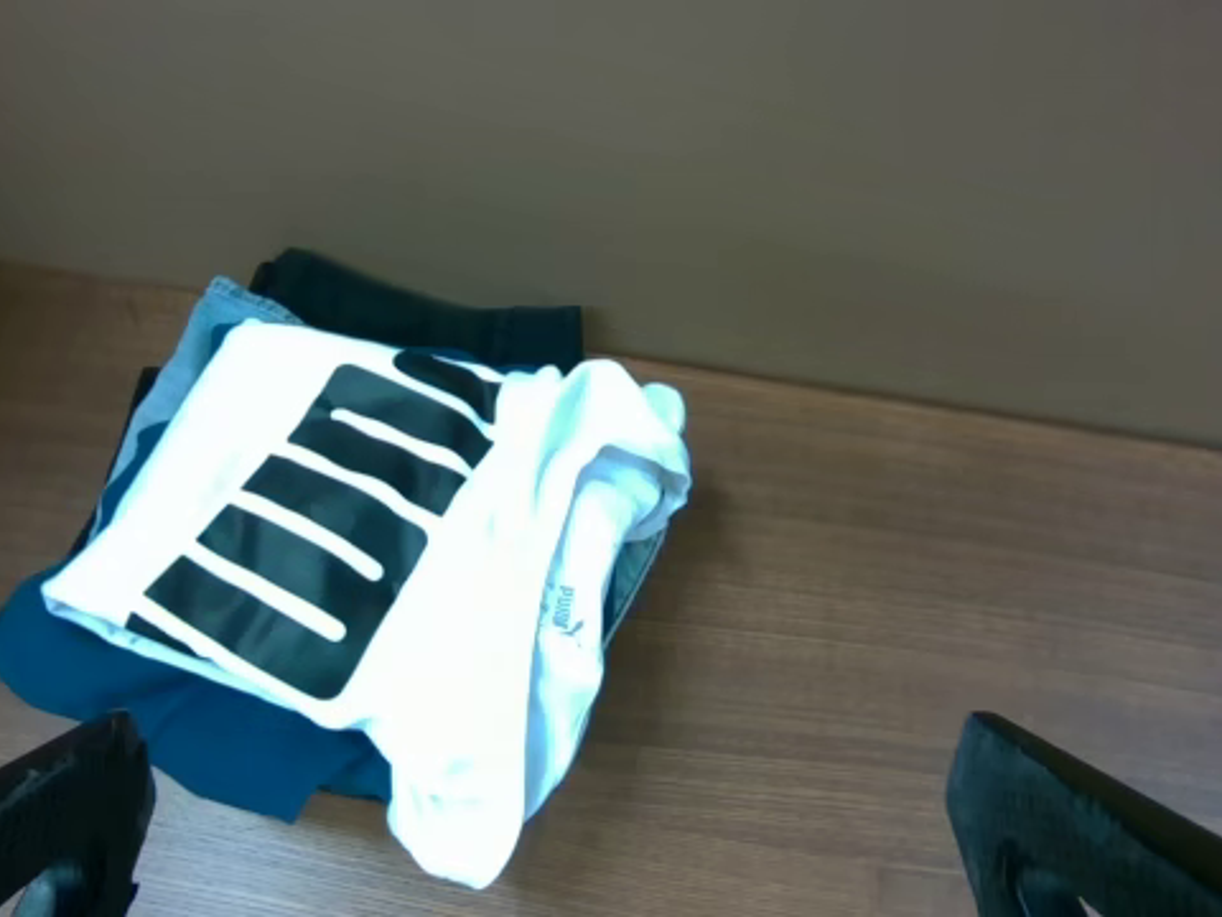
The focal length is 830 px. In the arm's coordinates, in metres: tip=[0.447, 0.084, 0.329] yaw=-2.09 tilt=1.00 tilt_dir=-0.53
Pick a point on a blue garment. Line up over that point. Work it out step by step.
Blue garment: at (238, 727)
Spot straight below the gripper: (534, 909)
Gap right in the image ≈ -0.122 m
Gap up in the image ≈ 0.060 m
Image right, in the arm's axes = (cos(yaw), sin(yaw)) = (cos(-2.09), sin(-2.09)) = (-0.496, -0.868)
Image up, in the arm's axes = (-sin(yaw), cos(yaw)) = (0.868, -0.496)
Move = gap right × image right + gap up × image up = -0.122 × (-0.496, -0.868) + 0.060 × (0.868, -0.496) = (0.113, 0.076) m
New position = tip + move = (0.447, 0.084) + (0.113, 0.076) = (0.560, 0.160) m
Length of the move = √(0.113² + 0.076²) = 0.136 m
Lined up to begin with (within 0.02 m)? 0.136 ≥ 0.02, so no
